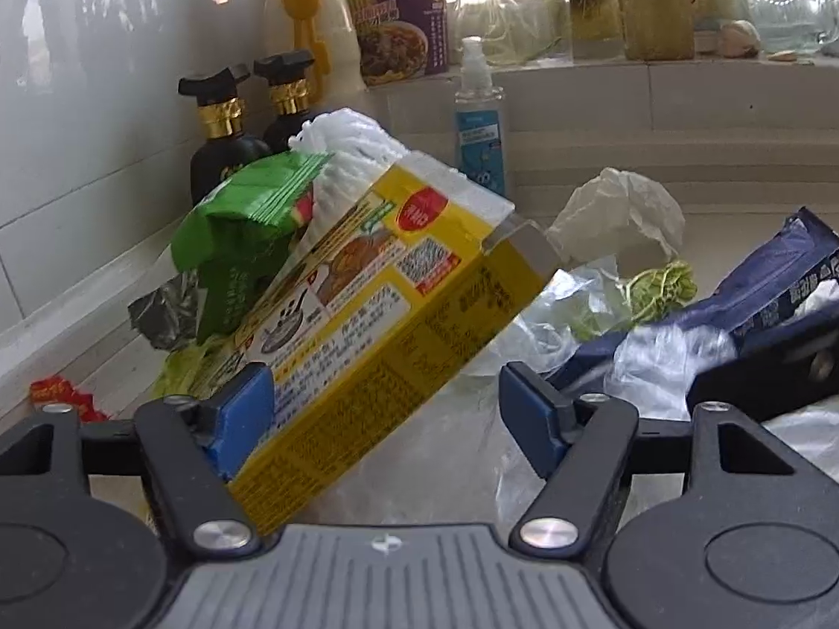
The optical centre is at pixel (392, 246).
Input: Write the position of the crumpled white tissue relative to the camera as x, y, z, in centimetres, using the axes x right, y down, z forward.
Output: (13.6, -1.6, 29.8)
Input: quick one: x, y, z of the green foil packet from the camera in centimetres? axes x right, y down, z forward.
Output: (-5.0, -0.5, 18.9)
